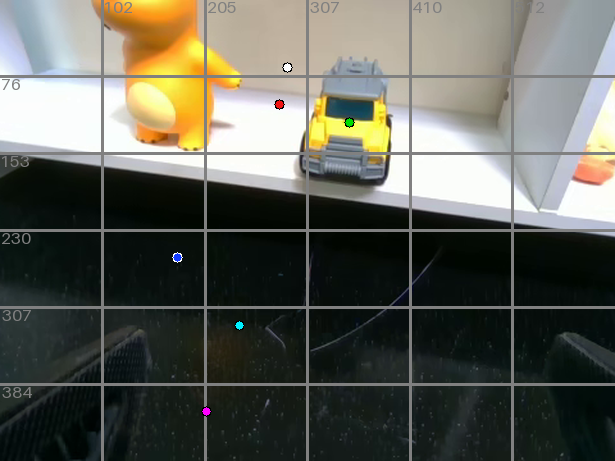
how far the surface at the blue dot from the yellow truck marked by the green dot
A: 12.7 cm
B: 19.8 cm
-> B: 19.8 cm
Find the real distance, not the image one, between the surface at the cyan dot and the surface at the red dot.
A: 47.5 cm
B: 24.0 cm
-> B: 24.0 cm
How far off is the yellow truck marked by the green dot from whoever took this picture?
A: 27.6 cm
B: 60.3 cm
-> A: 27.6 cm
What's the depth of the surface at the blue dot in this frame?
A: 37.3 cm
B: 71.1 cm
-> A: 37.3 cm
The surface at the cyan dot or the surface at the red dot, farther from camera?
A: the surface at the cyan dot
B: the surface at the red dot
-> B: the surface at the red dot
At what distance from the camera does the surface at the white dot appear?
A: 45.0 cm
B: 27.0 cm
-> A: 45.0 cm
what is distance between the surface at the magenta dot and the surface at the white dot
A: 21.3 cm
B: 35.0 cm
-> B: 35.0 cm
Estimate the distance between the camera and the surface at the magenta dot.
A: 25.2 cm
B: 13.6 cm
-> A: 25.2 cm
